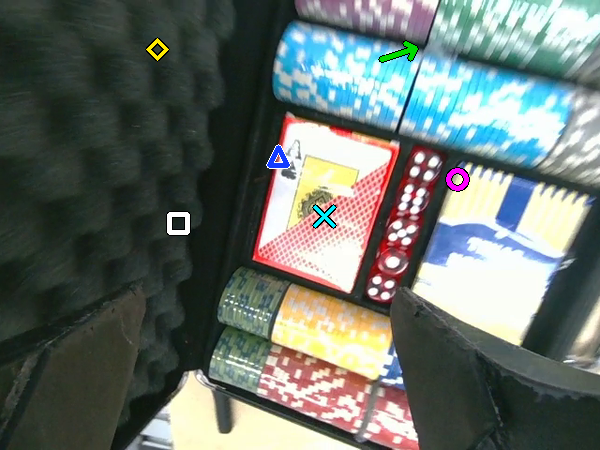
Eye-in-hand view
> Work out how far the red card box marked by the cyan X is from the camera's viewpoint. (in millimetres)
about 235 millimeters
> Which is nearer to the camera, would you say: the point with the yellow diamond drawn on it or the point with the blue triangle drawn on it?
the point with the yellow diamond drawn on it
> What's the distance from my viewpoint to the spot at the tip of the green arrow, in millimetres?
about 197 millimeters
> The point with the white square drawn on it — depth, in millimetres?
about 220 millimeters
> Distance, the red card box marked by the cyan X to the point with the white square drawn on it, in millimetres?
about 83 millimeters
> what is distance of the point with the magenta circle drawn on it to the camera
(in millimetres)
about 214 millimeters
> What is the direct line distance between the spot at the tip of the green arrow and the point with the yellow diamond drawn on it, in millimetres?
about 120 millimeters
